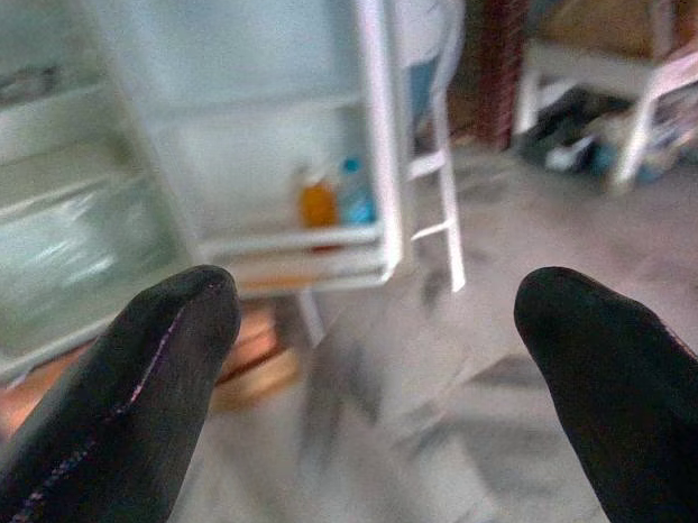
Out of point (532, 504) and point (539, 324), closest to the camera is point (539, 324).
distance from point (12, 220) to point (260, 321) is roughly 477 mm
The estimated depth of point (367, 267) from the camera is 783 mm.
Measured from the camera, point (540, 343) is 95 mm away.
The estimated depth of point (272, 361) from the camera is 980 mm.
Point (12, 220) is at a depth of 803 mm.
